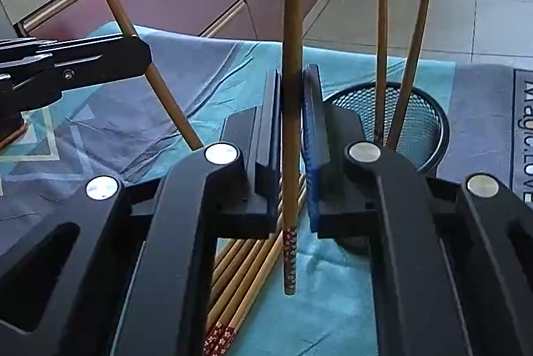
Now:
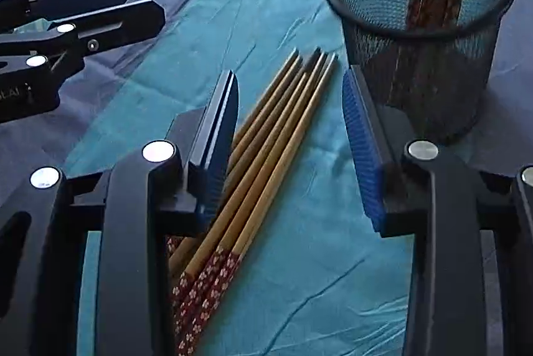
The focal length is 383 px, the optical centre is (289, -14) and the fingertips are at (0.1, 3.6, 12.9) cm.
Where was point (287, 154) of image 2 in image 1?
[269, 260]
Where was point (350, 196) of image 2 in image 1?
[320, 288]
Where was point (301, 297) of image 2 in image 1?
out of view
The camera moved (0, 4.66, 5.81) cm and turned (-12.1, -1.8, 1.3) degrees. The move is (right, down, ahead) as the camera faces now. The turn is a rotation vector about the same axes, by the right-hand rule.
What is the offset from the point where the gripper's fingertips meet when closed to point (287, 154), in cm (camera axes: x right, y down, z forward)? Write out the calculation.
In image 1: (269, 260)
Lens distortion: too large to triangulate
Depth by eye ~ 20.4 cm
Right of the camera ~ -0.1 cm
Down from the camera ~ 9.6 cm
From the fingertips = (right, down, depth) - fingertips = (-0.1, 9.6, 20.4) - (0.1, 3.6, 12.9) = (-0.2, 6.0, 7.5) cm
Is that point where the fingertips would close? no
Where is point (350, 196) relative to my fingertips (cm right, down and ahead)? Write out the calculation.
In image 1: (320, 288)
Lens distortion: too large to triangulate
Depth by eye ~ 17.8 cm
Right of the camera ~ 3.2 cm
Down from the camera ~ 11.0 cm
From the fingertips = (right, down, depth) - fingertips = (3.2, 11.0, 17.8) - (0.1, 3.6, 12.9) = (3.1, 7.4, 4.9) cm
Is that point where the fingertips would close? no
